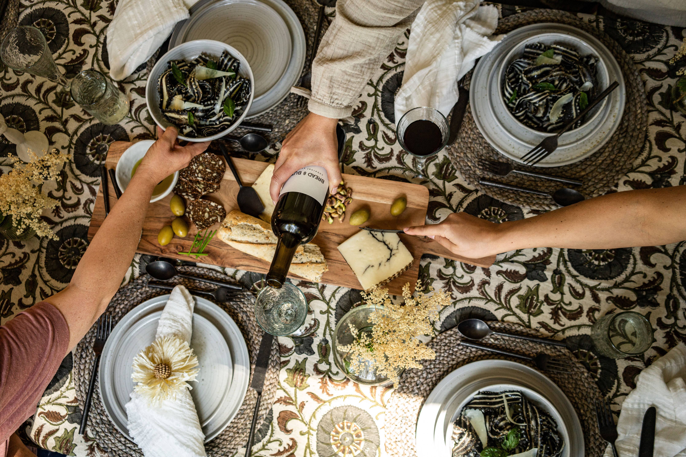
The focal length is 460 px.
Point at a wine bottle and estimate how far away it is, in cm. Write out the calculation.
Location: (297, 217)
Endpoints: (272, 286), (315, 165)
Apparent span = sqrt((315 - 272)^2 + (286 - 165)^2) = 128 px
True span ≈ 18.6 cm
Depth = focal length * true span / apparent span = 460 * 18.6 / 128 = 66.8 cm
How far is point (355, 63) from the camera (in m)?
0.66
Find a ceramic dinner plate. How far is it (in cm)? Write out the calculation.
Location: (527, 137)
Endpoints: (469, 99), (624, 101)
Apparent span = sqrt((624 - 469)^2 + (101 - 99)^2) = 155 px
True span ≈ 27.7 cm
Depth = focal length * true span / apparent span = 460 * 27.7 / 155 = 82.2 cm
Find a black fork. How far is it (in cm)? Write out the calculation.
Location: (98, 351)
Endpoints: (80, 434), (106, 316)
Apparent span = sqrt((106 - 80)^2 + (434 - 316)^2) = 121 px
True span ≈ 22.1 cm
Depth = focal length * true span / apparent span = 460 * 22.1 / 121 = 84.0 cm
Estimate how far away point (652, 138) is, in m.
0.85
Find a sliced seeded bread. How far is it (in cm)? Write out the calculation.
Location: (266, 245)
Endpoints: (222, 222), (328, 270)
Apparent span = sqrt((328 - 222)^2 + (270 - 222)^2) = 116 px
True span ≈ 21.0 cm
Depth = focal length * true span / apparent span = 460 * 21.0 / 116 = 83.3 cm
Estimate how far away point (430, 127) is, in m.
0.81
